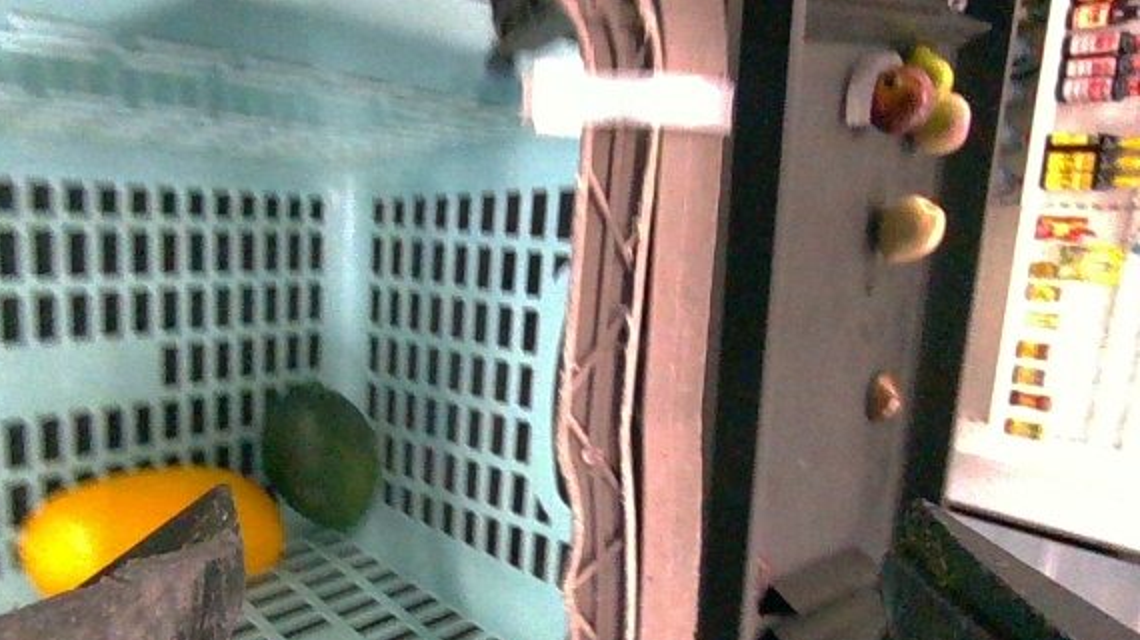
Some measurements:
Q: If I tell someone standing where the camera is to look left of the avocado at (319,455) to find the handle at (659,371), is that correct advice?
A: No
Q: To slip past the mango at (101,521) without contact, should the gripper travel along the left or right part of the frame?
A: Right
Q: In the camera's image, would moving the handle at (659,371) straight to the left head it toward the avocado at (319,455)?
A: Yes
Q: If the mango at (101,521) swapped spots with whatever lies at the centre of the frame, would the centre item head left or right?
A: Left
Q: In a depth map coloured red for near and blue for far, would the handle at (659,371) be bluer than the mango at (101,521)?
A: No
